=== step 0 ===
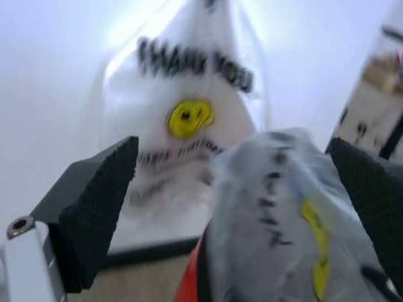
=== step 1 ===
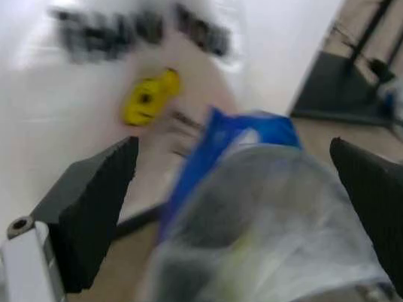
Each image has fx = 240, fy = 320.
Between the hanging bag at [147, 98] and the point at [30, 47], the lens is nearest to the point at [30, 47].
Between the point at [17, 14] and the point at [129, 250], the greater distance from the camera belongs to the point at [129, 250].
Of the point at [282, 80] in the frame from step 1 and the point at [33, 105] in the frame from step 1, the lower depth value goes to the point at [33, 105] in the frame from step 1.
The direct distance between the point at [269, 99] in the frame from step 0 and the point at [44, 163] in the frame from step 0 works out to 18.5 in.
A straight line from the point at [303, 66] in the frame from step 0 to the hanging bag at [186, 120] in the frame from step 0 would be 12.3 in long.
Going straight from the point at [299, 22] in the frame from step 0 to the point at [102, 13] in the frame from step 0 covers 15.4 in.
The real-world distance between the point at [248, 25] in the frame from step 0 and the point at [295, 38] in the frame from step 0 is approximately 5.8 in.
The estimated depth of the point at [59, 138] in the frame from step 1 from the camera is 11.9 in.
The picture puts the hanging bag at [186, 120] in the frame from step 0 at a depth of 18.2 in.
